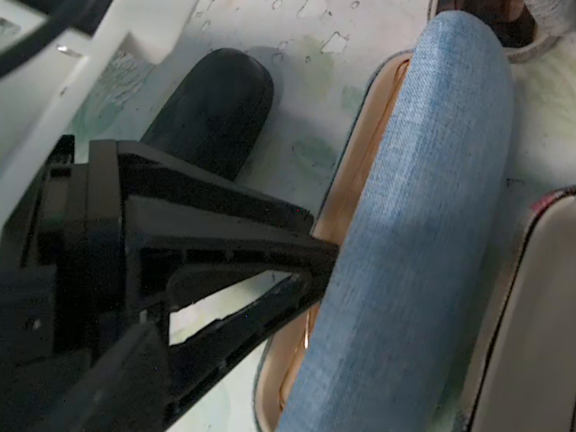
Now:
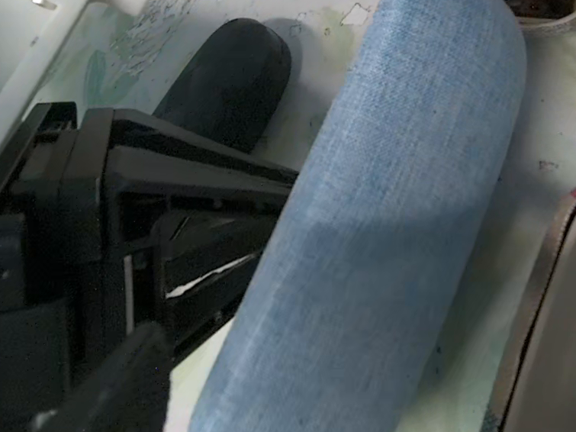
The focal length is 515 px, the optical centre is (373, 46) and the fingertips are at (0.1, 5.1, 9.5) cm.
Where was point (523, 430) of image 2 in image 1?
[490, 430]
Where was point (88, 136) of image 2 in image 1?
[98, 172]
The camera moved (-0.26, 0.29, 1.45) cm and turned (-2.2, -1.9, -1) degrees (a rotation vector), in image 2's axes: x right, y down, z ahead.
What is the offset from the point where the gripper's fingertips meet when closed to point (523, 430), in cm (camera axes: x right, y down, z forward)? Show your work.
Same point in image 1: (490, 430)
Lens distortion: small, but non-square pixels can throw off triangulation
Depth ≈ 12.7 cm
Right of the camera ≈ 3.7 cm
Down from the camera ≈ 8.8 cm
From the fingertips = (right, down, depth) - fingertips = (3.7, 8.8, 12.7) - (0.1, 5.1, 9.5) = (3.6, 3.7, 3.2) cm
Between the fingers? no
